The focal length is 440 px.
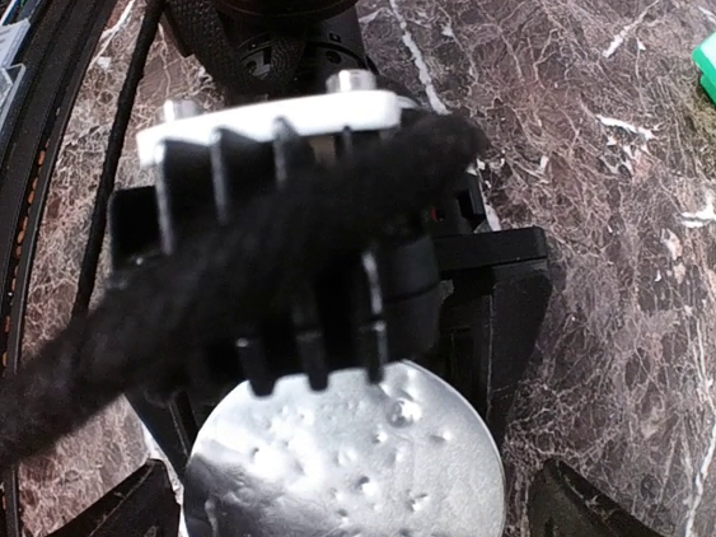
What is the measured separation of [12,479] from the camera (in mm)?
150

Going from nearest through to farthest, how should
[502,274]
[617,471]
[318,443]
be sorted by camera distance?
[318,443] → [502,274] → [617,471]

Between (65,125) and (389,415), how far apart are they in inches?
9.33

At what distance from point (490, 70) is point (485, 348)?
164mm

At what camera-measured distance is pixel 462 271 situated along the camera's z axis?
0.375 feet

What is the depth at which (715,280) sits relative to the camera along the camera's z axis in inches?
7.11

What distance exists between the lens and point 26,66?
0.216 metres

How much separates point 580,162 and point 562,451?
5.44 inches

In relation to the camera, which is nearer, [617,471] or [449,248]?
[449,248]

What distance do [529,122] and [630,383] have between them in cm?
13.6

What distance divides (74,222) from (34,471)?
126mm

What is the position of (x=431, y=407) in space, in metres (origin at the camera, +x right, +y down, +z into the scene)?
(0.016, 0.031, 0.092)

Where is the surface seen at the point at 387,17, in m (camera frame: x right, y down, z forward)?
(0.017, -0.144, 0.222)

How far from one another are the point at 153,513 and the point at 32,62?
297 millimetres

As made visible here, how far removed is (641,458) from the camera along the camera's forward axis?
0.158 m

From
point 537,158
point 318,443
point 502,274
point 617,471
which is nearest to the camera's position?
point 318,443

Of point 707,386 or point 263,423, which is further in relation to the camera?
point 707,386

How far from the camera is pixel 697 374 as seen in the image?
0.168 m

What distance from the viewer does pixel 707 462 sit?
15.5cm

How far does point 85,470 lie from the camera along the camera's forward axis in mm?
155

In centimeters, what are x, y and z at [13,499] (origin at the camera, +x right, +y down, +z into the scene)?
(-17.1, 11.5, 14.8)

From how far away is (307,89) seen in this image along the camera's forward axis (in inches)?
5.10

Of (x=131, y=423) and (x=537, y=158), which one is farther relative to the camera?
(x=537, y=158)
